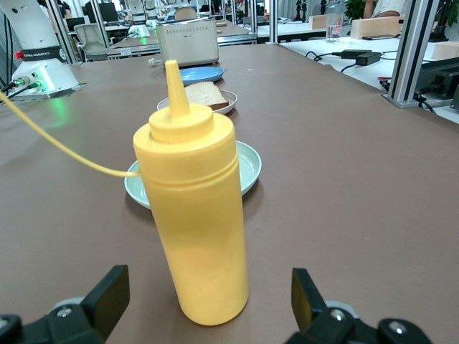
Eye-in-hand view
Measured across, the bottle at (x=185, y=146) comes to 5.8 cm.
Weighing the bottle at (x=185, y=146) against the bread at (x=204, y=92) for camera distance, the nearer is the bottle.
